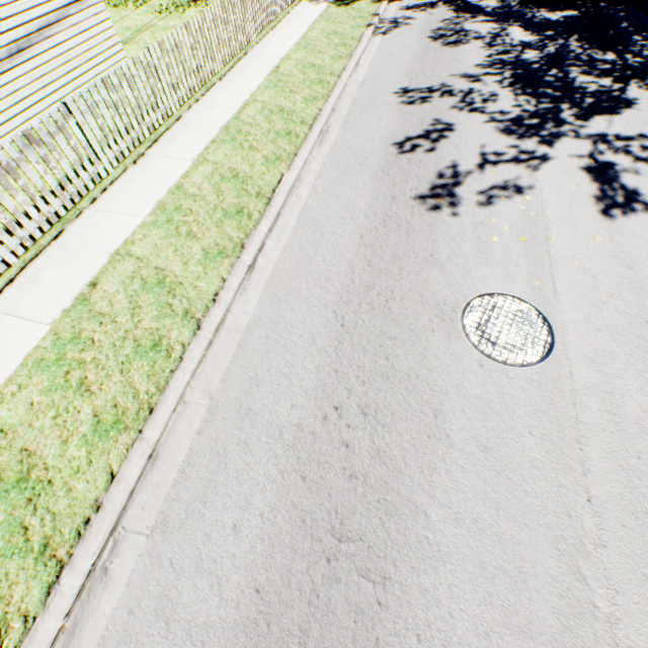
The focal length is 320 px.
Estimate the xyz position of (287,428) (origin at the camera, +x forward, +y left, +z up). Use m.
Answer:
(3.58, 0.41, -1.16)

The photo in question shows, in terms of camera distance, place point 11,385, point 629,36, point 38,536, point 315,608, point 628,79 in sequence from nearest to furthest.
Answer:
point 315,608 → point 38,536 → point 11,385 → point 628,79 → point 629,36

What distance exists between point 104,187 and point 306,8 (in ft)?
37.4

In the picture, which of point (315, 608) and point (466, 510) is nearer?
point (315, 608)

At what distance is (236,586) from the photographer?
2834 mm

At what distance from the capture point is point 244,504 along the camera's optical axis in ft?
10.4

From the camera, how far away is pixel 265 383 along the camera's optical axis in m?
3.89

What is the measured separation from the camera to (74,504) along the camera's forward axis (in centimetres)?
312

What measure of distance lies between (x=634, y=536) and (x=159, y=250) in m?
6.54

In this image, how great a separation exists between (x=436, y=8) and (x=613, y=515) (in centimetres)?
1609

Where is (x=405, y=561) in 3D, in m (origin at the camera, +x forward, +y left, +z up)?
(2.89, -0.73, -2.12)

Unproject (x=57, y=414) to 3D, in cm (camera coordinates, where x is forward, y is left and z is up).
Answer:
(362, 298, -101)

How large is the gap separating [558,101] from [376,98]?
4.26 m

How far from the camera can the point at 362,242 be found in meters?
5.18

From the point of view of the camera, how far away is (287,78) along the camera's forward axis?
8.51 metres

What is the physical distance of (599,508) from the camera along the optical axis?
308 cm

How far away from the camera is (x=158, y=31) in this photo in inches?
440

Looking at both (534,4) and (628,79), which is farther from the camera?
(534,4)

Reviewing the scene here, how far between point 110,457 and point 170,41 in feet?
28.1

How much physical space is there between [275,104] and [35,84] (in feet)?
17.8

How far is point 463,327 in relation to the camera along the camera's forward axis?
13.9 ft

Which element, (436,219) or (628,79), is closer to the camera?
(436,219)

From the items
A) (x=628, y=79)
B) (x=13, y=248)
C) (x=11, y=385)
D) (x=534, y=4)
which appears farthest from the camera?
(x=534, y=4)
